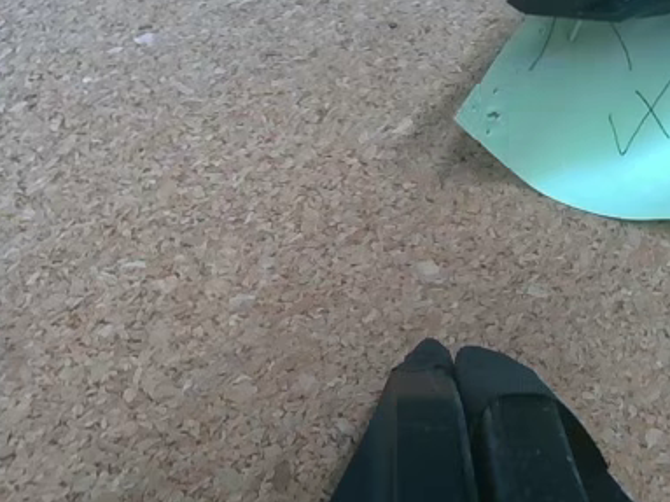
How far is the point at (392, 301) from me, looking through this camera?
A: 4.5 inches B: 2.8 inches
A

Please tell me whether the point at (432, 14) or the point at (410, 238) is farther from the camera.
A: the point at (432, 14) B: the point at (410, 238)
A

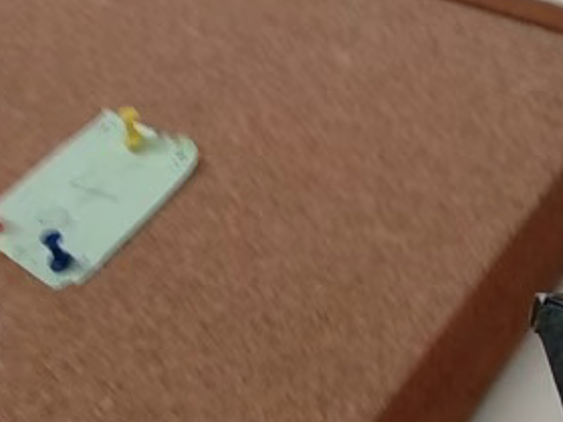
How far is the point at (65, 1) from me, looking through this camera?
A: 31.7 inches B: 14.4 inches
B

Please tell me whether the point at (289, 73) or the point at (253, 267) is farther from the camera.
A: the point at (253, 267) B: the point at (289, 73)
B

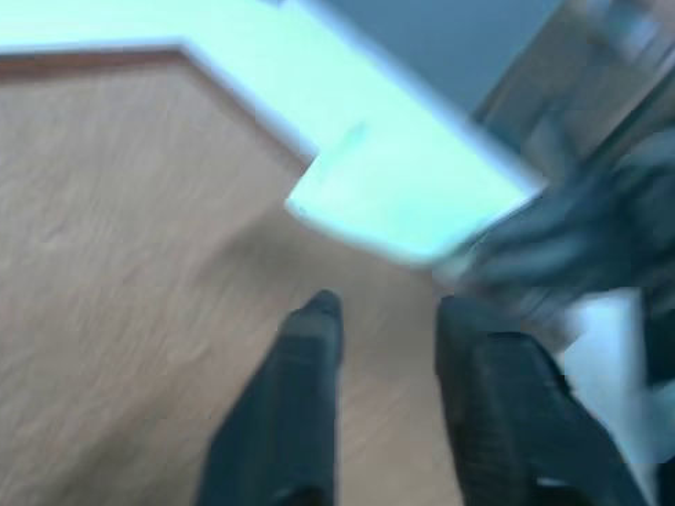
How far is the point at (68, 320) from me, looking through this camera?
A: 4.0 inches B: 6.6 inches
B

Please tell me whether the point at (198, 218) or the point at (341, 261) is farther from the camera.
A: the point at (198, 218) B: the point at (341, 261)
B

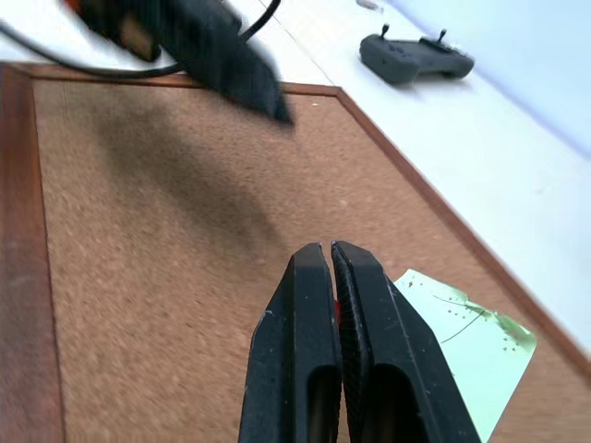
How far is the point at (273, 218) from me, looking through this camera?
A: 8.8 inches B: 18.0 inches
A

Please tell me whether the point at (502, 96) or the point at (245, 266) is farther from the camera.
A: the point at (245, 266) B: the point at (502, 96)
B

